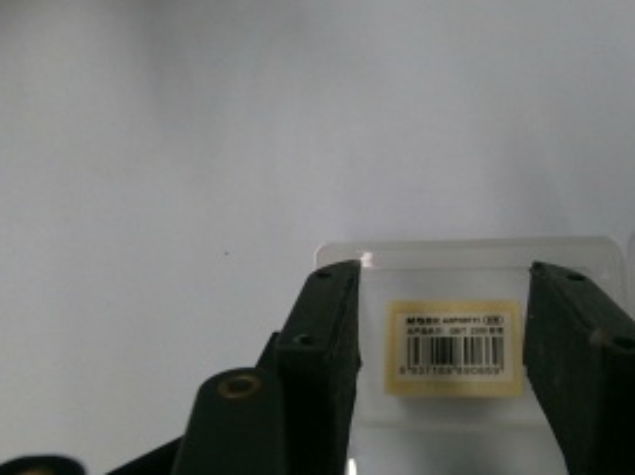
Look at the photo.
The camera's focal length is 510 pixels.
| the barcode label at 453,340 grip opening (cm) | 2.1 |
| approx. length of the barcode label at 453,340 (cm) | 3.0 |
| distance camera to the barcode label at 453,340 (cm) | 12.1 |
